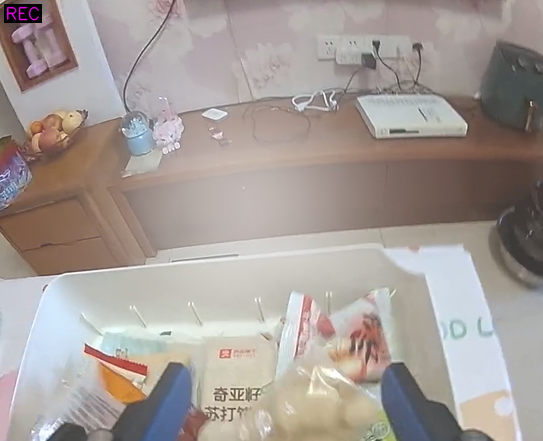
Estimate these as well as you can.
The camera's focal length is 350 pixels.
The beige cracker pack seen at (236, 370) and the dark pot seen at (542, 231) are 1116 mm apart.
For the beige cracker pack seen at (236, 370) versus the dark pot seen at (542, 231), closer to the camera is the beige cracker pack.
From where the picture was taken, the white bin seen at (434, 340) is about 196 mm away.
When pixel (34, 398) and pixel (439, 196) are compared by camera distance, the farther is pixel (439, 196).
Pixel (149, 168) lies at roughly 1079 mm from the camera.
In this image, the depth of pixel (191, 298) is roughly 289 mm.
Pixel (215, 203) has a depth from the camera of 1142 mm.
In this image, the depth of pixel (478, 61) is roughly 1118 mm.
